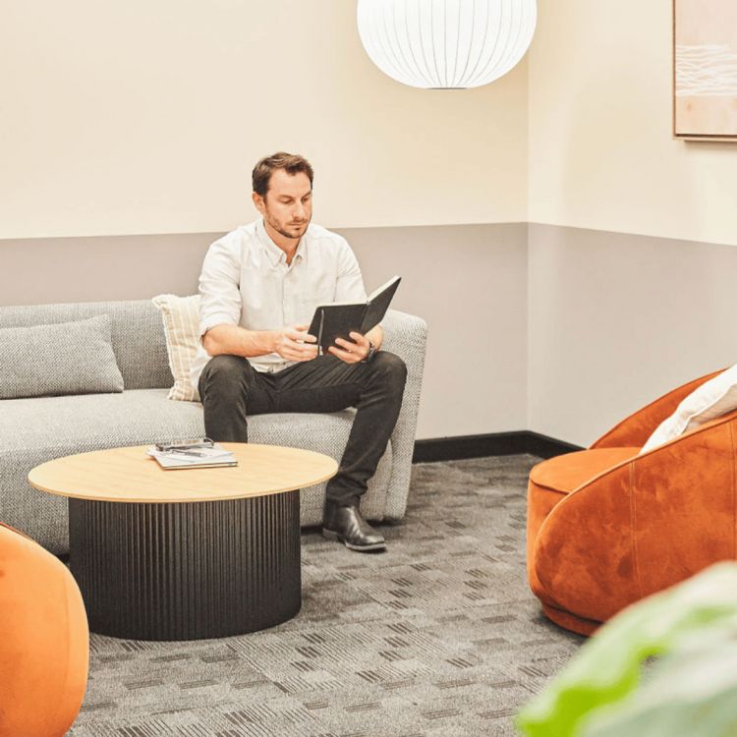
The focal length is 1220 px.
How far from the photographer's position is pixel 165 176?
4883 millimetres

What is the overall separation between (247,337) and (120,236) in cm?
107

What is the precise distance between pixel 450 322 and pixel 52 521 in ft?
7.11

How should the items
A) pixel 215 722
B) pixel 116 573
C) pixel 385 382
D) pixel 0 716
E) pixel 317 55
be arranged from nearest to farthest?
pixel 0 716 < pixel 215 722 < pixel 116 573 < pixel 385 382 < pixel 317 55

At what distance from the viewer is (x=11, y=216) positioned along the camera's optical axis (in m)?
4.70

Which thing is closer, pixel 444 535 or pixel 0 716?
pixel 0 716

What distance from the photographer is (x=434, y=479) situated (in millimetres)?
5094

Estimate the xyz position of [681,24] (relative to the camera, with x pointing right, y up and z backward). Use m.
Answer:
(1.11, 1.22, -4.31)

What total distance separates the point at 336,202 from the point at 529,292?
100cm

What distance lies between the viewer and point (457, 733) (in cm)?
253

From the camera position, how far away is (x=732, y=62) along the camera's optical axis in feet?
13.4

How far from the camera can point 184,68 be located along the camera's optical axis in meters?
4.85

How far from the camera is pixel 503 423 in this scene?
5594mm

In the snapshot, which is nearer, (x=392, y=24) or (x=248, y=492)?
(x=248, y=492)

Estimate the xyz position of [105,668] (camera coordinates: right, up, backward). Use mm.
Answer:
(-640, -731, -2975)

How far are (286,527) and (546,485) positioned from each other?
70cm

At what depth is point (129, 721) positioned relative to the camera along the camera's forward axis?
2631 millimetres

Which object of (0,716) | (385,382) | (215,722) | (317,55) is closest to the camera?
(0,716)

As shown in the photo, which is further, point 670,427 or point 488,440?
point 488,440

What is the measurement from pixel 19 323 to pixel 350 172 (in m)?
1.54

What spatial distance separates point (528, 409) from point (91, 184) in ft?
7.22

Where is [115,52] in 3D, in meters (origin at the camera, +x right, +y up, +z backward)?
(-0.99, 1.23, -4.76)

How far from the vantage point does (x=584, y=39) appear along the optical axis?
4996mm
